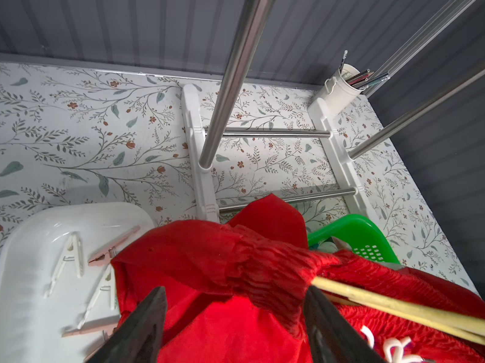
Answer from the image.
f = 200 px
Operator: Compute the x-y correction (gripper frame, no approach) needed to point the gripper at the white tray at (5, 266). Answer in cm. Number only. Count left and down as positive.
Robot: 25.2, 9.3
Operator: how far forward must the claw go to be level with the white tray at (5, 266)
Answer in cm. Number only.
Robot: 9.8
